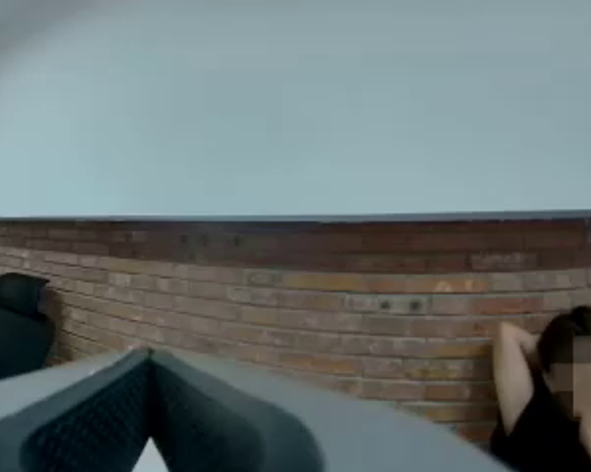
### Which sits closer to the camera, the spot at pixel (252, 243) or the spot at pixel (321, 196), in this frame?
spot at pixel (321, 196)

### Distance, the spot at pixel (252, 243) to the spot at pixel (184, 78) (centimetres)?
62.6

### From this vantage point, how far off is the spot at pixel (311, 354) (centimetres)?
87.7

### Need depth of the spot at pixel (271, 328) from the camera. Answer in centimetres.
89.9

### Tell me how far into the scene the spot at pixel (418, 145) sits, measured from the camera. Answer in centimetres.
81.1

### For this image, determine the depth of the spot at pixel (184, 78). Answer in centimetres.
91.5

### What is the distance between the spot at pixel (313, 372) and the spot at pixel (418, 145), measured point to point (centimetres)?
67.1

